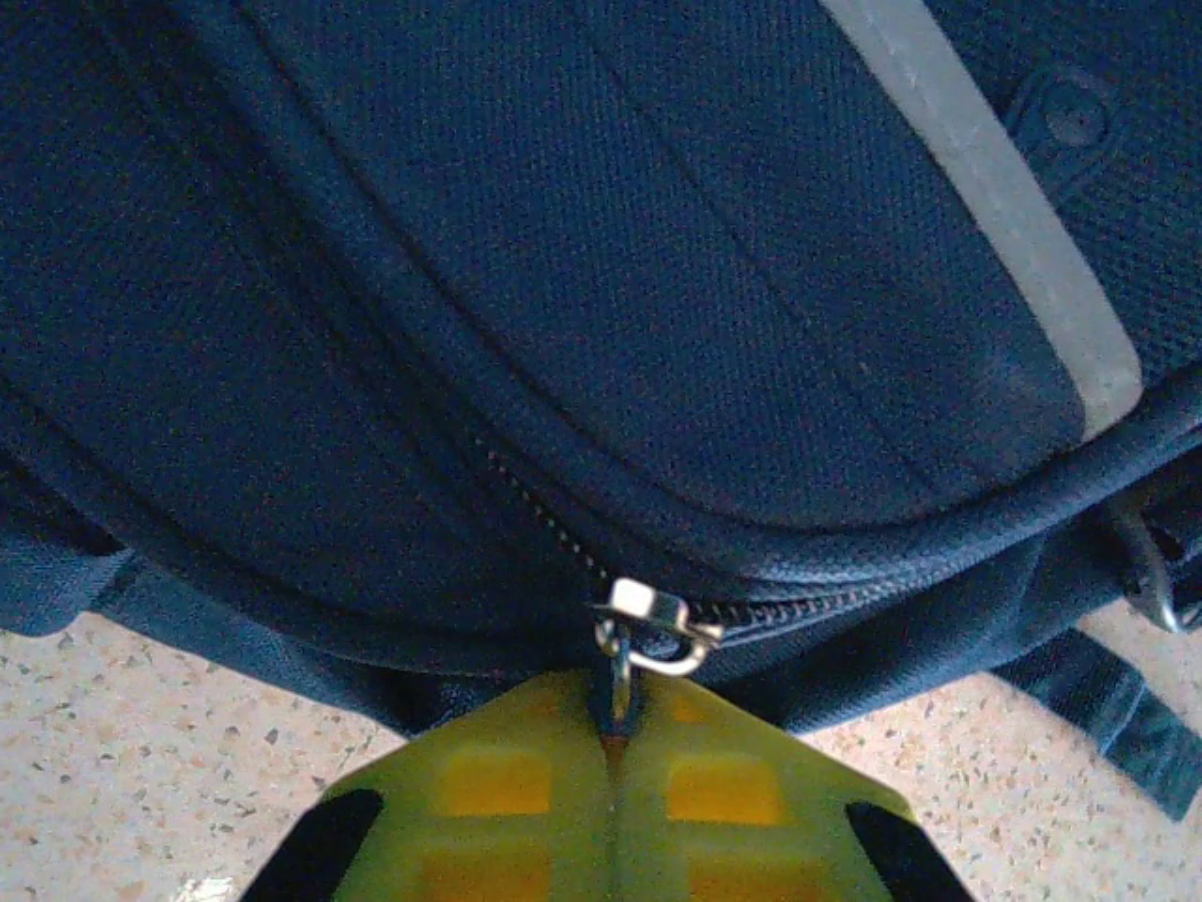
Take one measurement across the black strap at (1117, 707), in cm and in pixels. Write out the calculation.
True size: about 2.4 cm
Edge pixels: (1093, 737), (1143, 676)
Apparent size = sqrt((1143 - 1093)^2 + (737 - 676)^2) = 79 px
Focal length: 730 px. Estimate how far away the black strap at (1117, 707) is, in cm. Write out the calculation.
Distance from the camera = focal length * true size / apparent size = 730 * 2.4 / 79 = 22.2 cm
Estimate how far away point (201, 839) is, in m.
0.164
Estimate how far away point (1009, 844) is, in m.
0.208
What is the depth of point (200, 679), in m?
0.165
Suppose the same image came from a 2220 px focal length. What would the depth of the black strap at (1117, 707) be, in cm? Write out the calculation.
Distance from the camera = focal length * true size / apparent size = 2220 * 2.4 / 79 = 67.4 cm
